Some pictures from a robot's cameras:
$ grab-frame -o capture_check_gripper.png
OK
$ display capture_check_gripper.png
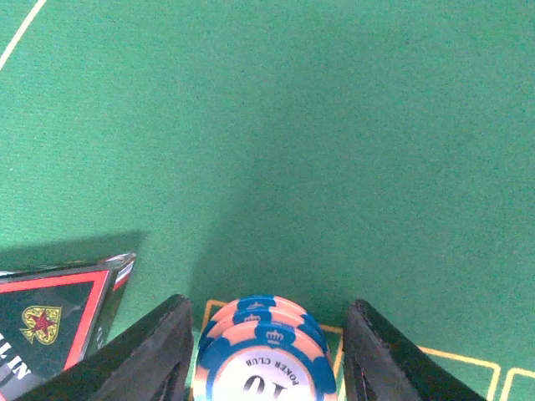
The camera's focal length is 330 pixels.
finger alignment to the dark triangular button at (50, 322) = left: 64 millimeters and down: 1 millimeter
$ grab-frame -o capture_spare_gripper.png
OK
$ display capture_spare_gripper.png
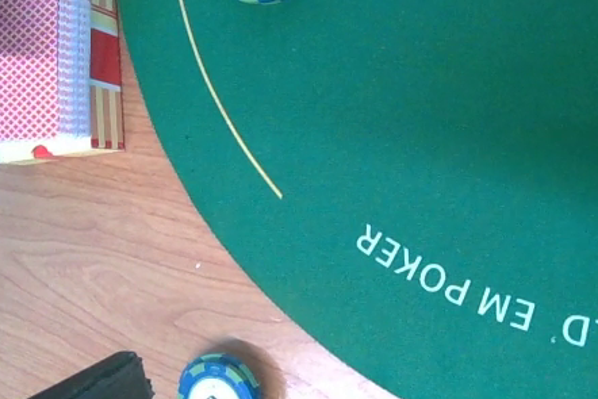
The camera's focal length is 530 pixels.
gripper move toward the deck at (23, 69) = left: 157 millimeters, up: 25 millimeters and forward: 159 millimeters
